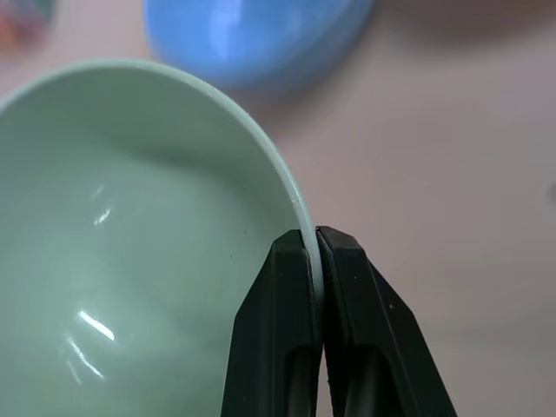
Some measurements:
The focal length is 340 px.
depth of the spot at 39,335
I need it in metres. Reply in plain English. From the lens, the spot at 39,335 is about 0.130 m away.
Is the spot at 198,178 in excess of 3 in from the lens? yes
